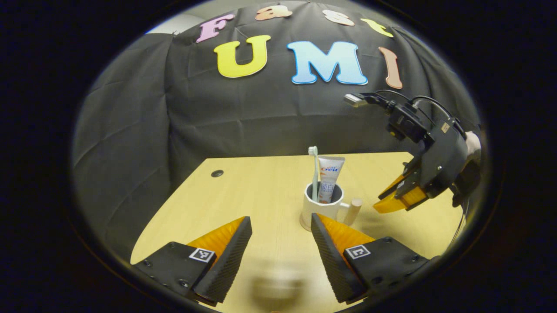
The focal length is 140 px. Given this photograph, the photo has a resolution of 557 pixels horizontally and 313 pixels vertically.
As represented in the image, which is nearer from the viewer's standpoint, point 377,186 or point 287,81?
point 377,186

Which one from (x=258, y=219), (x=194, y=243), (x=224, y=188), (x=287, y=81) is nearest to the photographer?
(x=194, y=243)

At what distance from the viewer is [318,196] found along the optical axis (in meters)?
0.286

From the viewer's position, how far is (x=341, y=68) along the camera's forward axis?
21.42 inches

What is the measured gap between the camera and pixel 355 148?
74.2cm

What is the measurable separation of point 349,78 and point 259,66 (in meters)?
0.500

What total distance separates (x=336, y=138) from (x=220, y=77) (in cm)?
78.9

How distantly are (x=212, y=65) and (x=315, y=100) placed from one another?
2.205 ft

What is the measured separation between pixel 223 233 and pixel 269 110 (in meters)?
0.718

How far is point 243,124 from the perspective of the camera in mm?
752

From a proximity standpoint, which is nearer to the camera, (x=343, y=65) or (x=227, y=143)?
(x=343, y=65)

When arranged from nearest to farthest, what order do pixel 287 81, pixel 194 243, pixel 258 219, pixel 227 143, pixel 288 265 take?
pixel 194 243 → pixel 288 265 → pixel 258 219 → pixel 287 81 → pixel 227 143

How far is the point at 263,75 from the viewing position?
62.0 cm

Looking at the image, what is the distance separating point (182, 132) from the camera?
801mm

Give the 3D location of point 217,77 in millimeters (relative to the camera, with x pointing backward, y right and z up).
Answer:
(-625, -358, 556)

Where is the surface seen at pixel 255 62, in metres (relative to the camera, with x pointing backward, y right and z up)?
(-0.581, -0.127, 0.613)

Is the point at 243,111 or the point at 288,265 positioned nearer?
the point at 288,265

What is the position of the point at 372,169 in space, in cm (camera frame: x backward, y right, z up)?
(-52.2, 41.8, -4.3)

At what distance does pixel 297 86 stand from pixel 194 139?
75.2cm

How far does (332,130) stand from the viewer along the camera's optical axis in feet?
2.347

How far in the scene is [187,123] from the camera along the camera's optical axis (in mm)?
768

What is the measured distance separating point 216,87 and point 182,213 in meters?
0.754

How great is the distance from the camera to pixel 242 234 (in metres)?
0.109
